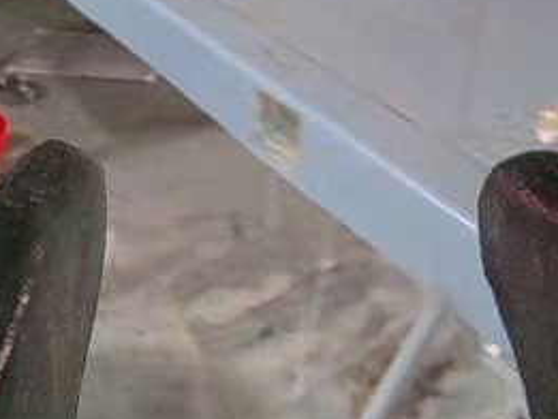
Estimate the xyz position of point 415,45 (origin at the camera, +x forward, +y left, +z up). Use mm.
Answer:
(422, -66, 81)

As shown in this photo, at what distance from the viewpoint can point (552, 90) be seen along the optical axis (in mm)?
386

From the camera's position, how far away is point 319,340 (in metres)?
1.30

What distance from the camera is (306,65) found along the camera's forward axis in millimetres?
399

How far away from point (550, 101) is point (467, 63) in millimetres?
47

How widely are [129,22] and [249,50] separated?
0.10 metres

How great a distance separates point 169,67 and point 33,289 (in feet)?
1.29

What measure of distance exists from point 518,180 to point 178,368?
1.17 meters

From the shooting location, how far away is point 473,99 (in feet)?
1.24

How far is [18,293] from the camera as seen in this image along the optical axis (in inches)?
2.64

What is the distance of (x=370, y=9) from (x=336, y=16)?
0.069 ft

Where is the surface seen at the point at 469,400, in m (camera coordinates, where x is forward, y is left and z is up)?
(1.234, -0.256, -0.256)

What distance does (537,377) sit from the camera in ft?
0.31

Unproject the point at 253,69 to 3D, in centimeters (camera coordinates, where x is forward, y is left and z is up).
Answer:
(39.3, 1.2, 6.5)

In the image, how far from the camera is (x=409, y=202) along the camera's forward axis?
1.053 ft

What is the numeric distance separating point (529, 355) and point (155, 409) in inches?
44.38

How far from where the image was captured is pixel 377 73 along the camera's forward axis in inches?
15.52

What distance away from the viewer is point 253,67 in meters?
0.40
